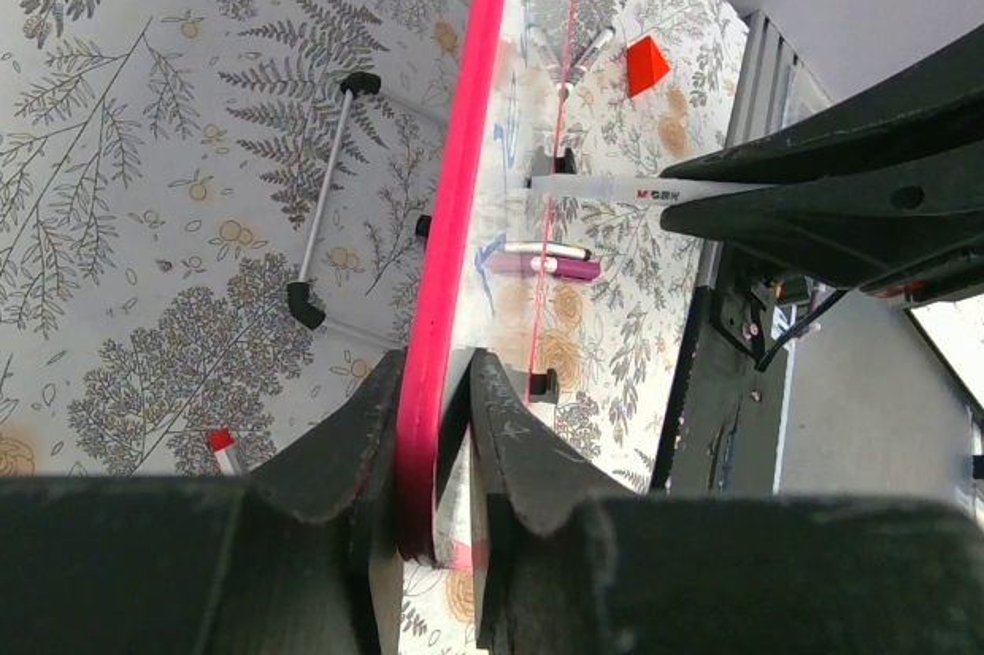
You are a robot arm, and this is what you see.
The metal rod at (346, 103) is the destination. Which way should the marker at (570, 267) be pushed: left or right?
left
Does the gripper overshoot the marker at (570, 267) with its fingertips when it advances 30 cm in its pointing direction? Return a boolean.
true
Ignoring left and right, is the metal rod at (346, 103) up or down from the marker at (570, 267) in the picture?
up
